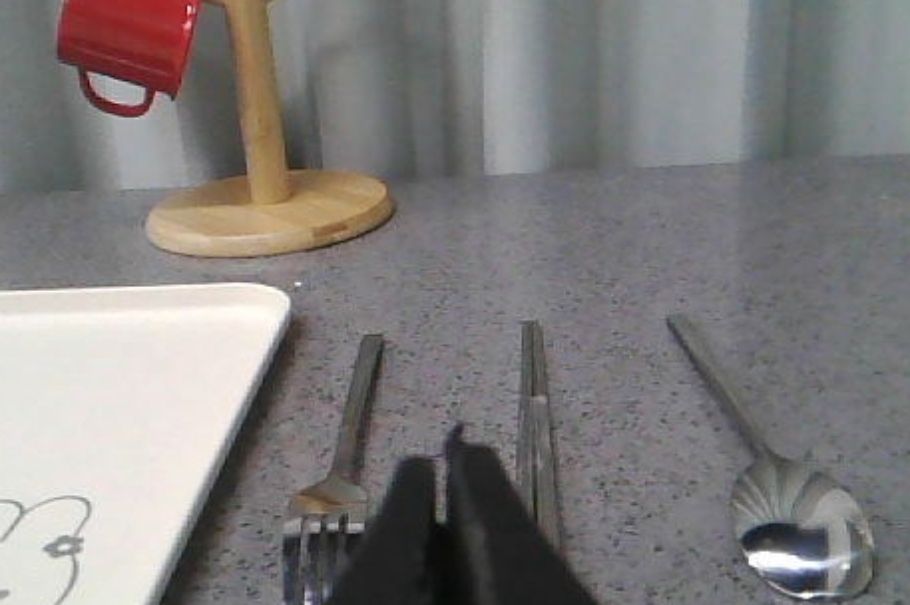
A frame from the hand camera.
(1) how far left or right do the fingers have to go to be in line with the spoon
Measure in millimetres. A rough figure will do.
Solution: Right by 100 millimetres.
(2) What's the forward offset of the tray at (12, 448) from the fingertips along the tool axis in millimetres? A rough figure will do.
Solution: 209 millimetres.
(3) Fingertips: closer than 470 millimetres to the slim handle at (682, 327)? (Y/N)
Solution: Y.
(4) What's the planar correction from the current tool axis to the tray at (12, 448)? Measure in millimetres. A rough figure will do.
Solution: Left by 154 millimetres, then down by 118 millimetres.
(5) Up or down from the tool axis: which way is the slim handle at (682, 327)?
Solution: Down.
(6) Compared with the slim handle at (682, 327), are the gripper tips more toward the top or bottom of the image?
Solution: Bottom.
